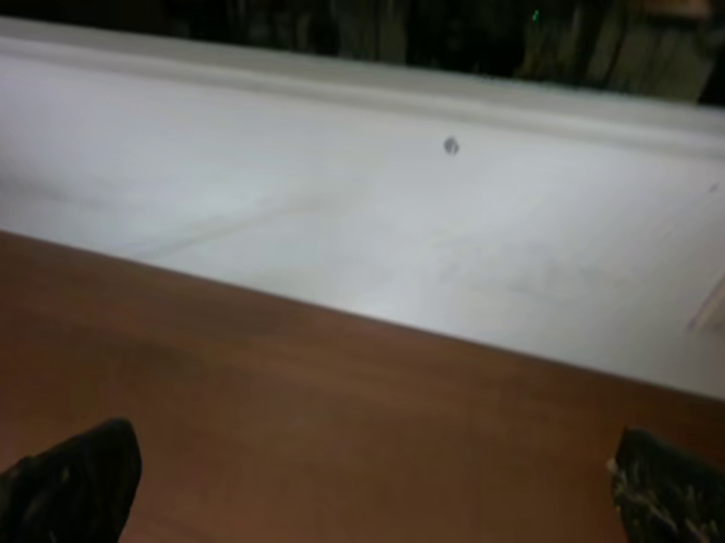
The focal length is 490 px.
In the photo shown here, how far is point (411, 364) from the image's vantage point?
0.745m

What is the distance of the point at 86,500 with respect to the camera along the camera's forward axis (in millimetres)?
80

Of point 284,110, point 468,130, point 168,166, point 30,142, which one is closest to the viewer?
point 468,130

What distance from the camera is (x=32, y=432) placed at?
0.669 meters

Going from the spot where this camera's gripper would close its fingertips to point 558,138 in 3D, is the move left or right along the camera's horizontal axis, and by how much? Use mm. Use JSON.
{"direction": "right", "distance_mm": 204}

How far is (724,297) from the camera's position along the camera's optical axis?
567 millimetres

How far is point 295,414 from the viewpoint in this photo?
686 millimetres

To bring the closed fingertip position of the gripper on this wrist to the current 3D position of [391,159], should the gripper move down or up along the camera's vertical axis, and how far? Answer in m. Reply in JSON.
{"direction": "up", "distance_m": 0.170}

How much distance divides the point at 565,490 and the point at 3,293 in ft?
3.055

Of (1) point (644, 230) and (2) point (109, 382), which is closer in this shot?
(1) point (644, 230)

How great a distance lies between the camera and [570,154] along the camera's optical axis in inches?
20.34

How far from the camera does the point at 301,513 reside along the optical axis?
0.592 m

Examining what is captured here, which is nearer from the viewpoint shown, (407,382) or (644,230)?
(644,230)

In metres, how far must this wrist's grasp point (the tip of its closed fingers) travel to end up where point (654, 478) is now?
0.048

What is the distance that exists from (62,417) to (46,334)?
16.9 cm

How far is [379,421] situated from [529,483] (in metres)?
0.208

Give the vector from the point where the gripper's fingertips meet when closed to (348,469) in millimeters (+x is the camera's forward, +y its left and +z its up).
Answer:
(534, 21, -220)

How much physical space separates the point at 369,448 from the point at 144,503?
282 millimetres

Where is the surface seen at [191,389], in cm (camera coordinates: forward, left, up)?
(71.5, 24.6, -17.1)

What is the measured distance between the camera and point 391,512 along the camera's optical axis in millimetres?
592

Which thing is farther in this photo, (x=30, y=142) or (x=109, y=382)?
(x=30, y=142)

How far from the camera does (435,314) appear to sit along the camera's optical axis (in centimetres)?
75.8

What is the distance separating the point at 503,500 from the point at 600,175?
0.405 meters

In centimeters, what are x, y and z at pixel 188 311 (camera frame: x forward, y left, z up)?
(82.1, 28.7, -6.6)

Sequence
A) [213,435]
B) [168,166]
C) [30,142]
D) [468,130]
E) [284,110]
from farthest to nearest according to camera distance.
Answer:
[30,142] → [168,166] → [213,435] → [284,110] → [468,130]

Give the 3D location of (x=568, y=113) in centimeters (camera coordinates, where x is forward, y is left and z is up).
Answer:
(50.9, -21.9, 16.7)

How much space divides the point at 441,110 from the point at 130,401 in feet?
1.883
